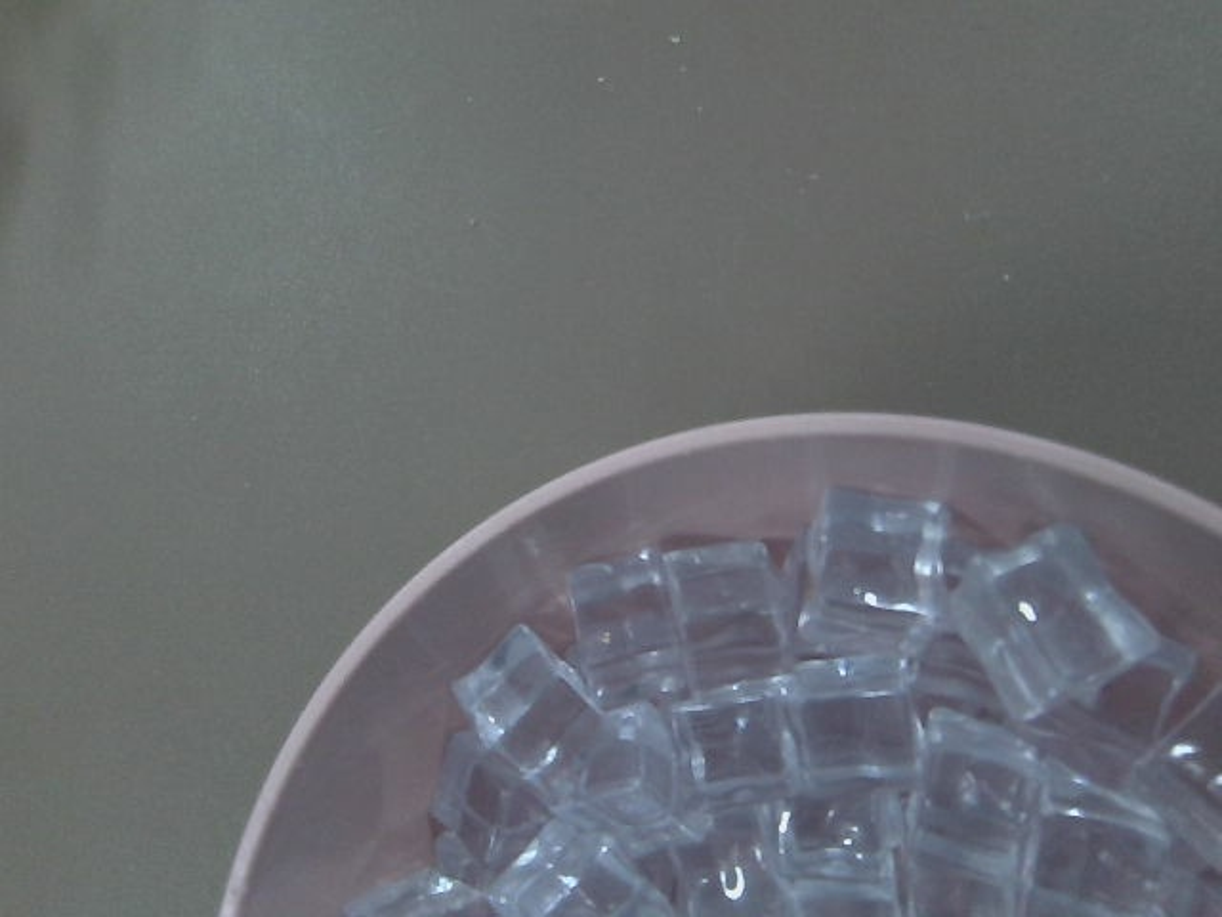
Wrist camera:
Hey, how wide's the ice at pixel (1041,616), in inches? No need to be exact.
about 1in
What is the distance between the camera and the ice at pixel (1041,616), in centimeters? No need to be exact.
about 14cm
